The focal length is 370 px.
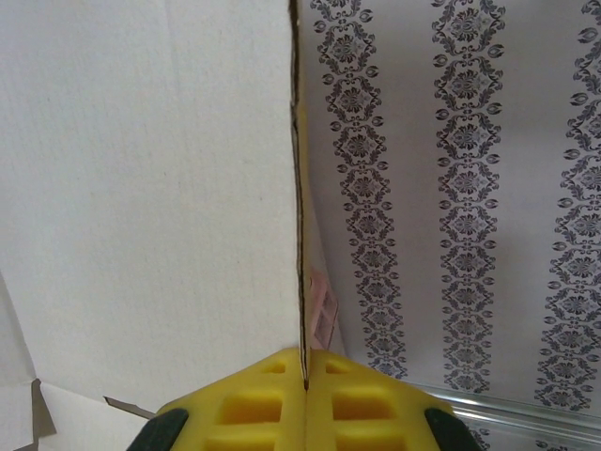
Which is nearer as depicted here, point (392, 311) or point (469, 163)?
point (469, 163)

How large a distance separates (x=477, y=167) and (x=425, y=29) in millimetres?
171

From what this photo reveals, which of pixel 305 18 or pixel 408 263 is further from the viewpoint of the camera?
pixel 408 263

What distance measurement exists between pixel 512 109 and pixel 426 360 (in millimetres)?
422

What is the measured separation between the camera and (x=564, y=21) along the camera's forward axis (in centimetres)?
35.5

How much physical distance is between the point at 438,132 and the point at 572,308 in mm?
302

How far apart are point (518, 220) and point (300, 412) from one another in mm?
485

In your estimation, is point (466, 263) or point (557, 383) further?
point (557, 383)

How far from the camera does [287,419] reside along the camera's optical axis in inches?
2.47

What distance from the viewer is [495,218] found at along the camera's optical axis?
18.56 inches

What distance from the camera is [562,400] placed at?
1.854ft

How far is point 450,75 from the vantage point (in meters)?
0.413

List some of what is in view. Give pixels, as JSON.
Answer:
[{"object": "raised white panel", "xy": [141, 188]}]

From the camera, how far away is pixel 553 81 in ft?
1.248

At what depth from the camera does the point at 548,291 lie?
49.1cm

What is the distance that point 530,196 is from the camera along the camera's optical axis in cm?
44.3

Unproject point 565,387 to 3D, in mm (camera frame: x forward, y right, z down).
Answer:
(551, 400, 238)

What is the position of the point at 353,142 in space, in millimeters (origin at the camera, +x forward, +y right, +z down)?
(491, 70, -116)
